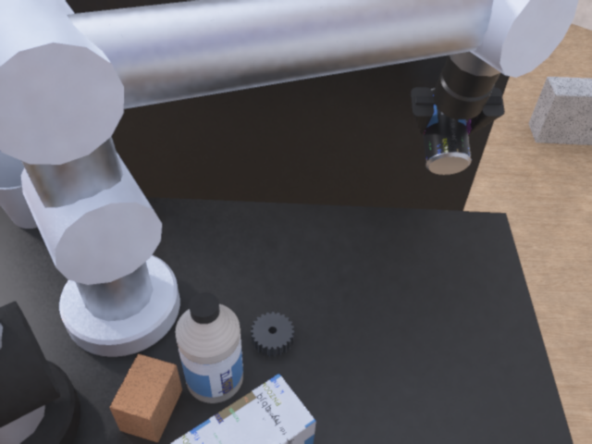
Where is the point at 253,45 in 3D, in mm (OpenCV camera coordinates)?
(-37, -155, 517)

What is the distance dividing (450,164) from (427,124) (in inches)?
2.76

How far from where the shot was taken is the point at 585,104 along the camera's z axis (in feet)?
7.610

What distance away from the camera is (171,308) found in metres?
0.721

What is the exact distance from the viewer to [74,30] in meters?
0.454

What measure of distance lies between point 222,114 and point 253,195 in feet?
0.658

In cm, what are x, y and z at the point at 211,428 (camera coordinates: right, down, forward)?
(-8.0, 19.7, 55.7)

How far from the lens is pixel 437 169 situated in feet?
2.918

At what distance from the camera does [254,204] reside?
0.891m

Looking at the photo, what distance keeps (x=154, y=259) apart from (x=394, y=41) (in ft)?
1.349

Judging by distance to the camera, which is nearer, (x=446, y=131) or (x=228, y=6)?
(x=228, y=6)

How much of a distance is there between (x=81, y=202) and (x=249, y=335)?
28.3 centimetres

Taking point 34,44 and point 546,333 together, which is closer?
point 34,44

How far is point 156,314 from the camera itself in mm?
712

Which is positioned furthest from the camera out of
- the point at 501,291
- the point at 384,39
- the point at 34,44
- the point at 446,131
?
the point at 446,131

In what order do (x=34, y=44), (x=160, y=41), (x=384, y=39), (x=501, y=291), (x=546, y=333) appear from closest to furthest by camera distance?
(x=34, y=44), (x=160, y=41), (x=384, y=39), (x=501, y=291), (x=546, y=333)

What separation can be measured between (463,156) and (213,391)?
0.485 meters

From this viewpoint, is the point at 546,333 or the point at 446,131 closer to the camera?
the point at 446,131

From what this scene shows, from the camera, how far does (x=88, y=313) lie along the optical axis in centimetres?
71.0

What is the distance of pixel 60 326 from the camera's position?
737 millimetres

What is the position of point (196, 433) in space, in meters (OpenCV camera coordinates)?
(-0.094, 0.200, 0.553)

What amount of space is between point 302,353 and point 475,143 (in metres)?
0.538

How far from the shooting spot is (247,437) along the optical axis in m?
0.553
